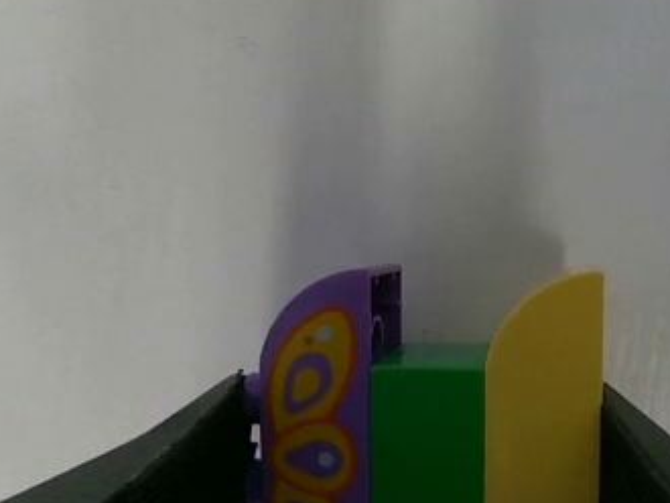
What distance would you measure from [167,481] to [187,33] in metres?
0.103

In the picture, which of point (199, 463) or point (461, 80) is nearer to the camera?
point (199, 463)

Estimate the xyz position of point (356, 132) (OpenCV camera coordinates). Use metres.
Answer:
(0.005, -0.024, 0.167)

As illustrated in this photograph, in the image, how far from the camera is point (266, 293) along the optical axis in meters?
0.172

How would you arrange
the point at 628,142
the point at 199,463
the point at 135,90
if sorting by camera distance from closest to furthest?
the point at 199,463
the point at 628,142
the point at 135,90

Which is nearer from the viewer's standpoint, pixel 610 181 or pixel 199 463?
pixel 199 463

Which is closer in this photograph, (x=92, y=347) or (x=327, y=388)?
(x=327, y=388)

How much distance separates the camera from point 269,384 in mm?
137

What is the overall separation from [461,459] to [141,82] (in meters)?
0.105

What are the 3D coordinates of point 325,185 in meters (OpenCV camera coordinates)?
(-0.001, -0.014, 0.168)

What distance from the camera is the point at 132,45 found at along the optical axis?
0.582 feet

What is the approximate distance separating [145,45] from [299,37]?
0.109ft

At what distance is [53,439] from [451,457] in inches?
3.88

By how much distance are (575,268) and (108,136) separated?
0.336ft

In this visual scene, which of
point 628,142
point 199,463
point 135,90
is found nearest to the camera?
point 199,463

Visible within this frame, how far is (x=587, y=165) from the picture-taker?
15.6 centimetres

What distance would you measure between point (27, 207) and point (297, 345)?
0.081m

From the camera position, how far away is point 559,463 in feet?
0.408

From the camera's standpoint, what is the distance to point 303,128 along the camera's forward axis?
0.556ft

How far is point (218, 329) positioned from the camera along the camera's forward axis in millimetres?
174

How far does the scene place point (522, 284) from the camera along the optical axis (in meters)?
0.160

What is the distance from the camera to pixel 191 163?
175 mm

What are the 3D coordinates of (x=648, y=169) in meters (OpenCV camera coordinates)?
(0.063, -0.017, 0.153)
